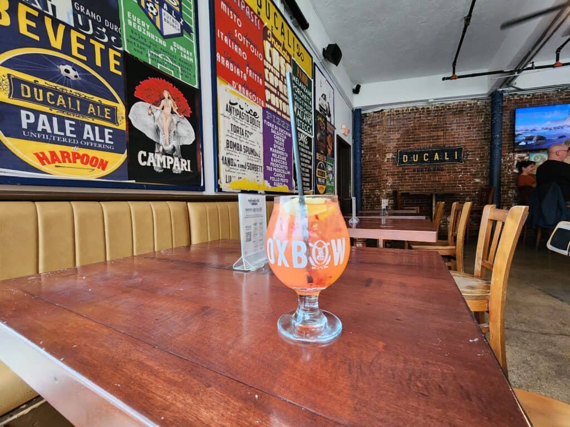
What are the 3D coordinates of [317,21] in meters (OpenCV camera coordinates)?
(0.48, -2.80, 4.15)

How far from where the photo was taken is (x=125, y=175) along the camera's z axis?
1.55m

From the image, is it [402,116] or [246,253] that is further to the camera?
[402,116]

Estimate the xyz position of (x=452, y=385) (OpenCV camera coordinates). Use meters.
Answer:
(0.17, 0.17, 0.28)

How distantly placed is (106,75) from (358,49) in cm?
488

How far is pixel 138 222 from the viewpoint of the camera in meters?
1.56

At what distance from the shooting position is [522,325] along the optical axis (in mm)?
2145

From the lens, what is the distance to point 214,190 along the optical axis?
2.24m

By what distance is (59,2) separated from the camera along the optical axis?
127cm

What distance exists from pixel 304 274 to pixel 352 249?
755 millimetres

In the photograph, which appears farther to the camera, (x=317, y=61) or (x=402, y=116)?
(x=402, y=116)

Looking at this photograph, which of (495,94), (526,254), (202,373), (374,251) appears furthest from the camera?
(495,94)

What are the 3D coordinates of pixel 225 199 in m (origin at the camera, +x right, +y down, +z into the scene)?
(-0.49, -0.11, 2.33)

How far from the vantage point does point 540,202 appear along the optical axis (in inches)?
184

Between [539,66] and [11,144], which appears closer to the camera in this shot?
[11,144]

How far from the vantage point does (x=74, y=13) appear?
1.33 meters

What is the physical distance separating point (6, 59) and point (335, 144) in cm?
483

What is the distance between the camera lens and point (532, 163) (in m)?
5.94

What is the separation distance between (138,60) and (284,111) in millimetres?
1877

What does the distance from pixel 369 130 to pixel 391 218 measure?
490 cm

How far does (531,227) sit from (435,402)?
6.59m

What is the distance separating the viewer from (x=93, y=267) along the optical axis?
0.85 m

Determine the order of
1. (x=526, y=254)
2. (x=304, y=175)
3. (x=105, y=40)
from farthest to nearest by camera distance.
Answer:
(x=526, y=254) → (x=304, y=175) → (x=105, y=40)
